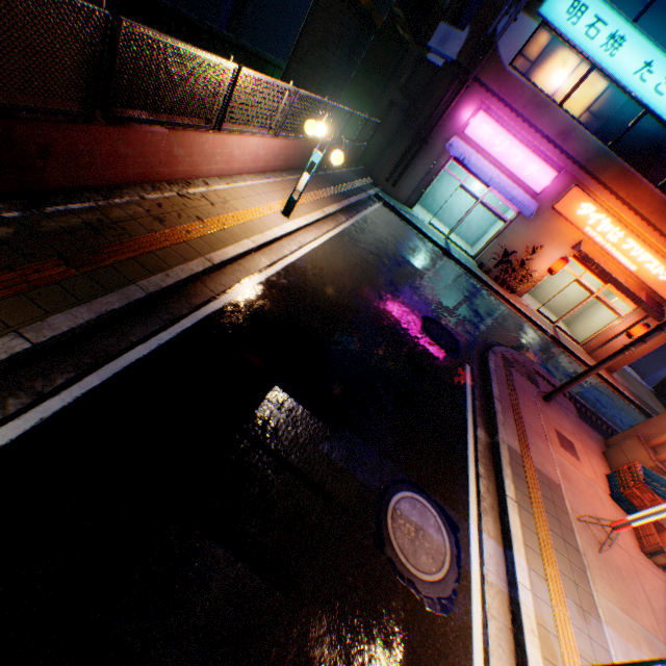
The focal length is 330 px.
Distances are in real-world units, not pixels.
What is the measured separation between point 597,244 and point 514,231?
3.61m

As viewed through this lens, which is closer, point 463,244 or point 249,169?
point 249,169

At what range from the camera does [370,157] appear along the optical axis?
18312 mm

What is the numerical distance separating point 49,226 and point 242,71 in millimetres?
4268

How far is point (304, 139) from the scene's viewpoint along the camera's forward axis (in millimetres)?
10016

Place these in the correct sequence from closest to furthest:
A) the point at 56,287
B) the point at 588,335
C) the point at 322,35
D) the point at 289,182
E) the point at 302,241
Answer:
1. the point at 56,287
2. the point at 302,241
3. the point at 289,182
4. the point at 322,35
5. the point at 588,335

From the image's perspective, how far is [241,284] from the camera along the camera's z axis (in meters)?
5.88

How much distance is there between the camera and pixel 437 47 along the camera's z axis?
15.2 meters

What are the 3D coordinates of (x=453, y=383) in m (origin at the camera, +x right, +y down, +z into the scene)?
(2.80, 1.17, 7.75)

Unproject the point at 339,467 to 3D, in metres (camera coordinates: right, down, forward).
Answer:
(0.09, 1.78, 4.41)

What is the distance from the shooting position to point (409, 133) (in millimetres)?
15938

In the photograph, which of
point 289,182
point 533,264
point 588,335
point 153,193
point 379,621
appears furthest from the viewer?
point 588,335

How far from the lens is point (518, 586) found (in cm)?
445

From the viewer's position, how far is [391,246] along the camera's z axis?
12.3 metres

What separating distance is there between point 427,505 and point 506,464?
240 cm

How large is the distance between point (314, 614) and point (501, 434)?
17.4ft

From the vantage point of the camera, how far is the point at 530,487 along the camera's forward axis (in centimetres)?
620

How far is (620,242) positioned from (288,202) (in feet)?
52.6

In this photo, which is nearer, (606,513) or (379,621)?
(379,621)

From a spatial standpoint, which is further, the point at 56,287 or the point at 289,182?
the point at 289,182

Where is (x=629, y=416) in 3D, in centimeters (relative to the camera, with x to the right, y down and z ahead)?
(1313, 371, 1477)

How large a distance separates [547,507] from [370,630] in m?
4.51

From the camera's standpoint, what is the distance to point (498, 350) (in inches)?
411
